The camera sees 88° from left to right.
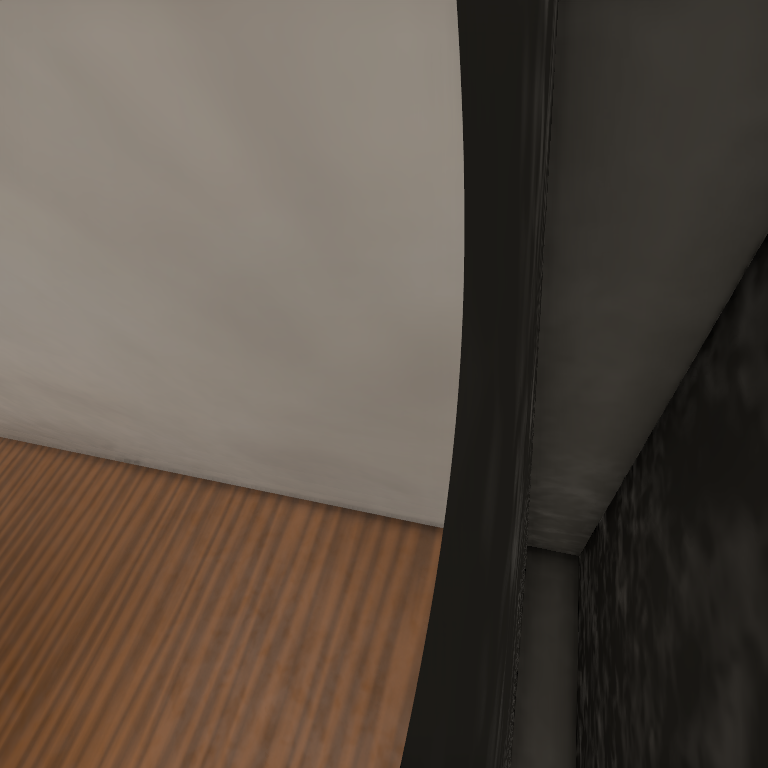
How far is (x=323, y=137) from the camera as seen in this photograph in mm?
206

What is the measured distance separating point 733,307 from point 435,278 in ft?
0.555

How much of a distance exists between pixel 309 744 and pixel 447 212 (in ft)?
3.169

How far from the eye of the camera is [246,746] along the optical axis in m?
0.785

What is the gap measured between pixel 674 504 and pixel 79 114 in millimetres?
464

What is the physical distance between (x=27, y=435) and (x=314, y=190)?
1.627m

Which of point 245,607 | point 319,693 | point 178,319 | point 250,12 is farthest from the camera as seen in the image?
point 245,607

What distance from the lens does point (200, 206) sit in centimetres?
26.9

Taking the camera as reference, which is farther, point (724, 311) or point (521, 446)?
point (724, 311)

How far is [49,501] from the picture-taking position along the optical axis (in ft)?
4.244

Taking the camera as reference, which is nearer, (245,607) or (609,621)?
(609,621)

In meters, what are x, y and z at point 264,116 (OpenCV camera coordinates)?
(-0.062, -0.138, 0.205)

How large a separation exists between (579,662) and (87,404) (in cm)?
103.7

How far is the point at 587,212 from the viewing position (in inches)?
8.04

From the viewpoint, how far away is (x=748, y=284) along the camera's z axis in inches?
8.13

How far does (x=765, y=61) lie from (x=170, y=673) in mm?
1244

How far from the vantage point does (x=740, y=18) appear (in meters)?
0.134

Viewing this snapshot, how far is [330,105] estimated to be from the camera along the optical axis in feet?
0.630

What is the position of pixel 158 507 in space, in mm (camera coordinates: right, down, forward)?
(-658, 360, 1161)

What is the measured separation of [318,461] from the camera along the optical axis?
71.1 cm

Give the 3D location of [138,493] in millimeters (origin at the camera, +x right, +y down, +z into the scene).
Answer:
(-747, 333, 1210)

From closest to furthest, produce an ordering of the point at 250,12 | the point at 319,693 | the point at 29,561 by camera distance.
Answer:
the point at 250,12, the point at 319,693, the point at 29,561

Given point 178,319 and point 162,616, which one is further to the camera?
point 162,616
